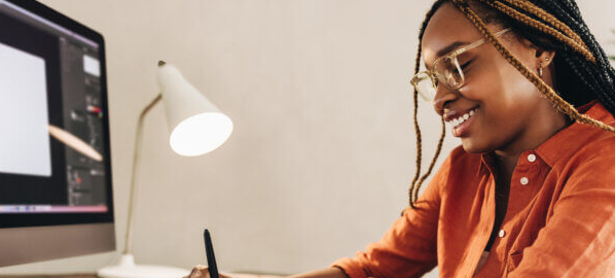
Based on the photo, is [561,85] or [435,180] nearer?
[561,85]

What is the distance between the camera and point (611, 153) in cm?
69

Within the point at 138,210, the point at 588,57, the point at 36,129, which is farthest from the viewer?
the point at 138,210

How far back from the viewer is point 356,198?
62.6 inches

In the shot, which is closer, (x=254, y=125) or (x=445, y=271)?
(x=445, y=271)

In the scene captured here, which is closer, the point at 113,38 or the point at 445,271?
the point at 445,271

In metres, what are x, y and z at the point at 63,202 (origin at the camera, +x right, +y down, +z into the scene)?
(-0.51, 0.13, 1.07)

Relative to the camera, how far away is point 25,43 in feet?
3.36

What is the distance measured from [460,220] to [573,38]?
16.4 inches

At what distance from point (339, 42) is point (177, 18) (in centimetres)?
52

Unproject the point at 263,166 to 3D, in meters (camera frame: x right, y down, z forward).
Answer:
(-0.14, 0.09, 1.59)

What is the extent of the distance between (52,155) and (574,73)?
103 cm

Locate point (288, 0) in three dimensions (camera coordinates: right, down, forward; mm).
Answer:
(-60, -446, 1616)

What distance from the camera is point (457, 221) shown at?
3.34ft

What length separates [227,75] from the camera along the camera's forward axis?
5.25 ft

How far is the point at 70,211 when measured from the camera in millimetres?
1087

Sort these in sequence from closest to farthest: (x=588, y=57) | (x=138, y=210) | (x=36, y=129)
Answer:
(x=588, y=57)
(x=36, y=129)
(x=138, y=210)

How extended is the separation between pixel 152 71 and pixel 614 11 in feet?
5.13

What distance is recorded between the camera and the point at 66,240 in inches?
41.5

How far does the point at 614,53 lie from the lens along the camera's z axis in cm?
167

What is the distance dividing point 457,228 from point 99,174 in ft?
2.75

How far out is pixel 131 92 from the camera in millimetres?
1590

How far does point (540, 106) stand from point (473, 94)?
0.42 feet
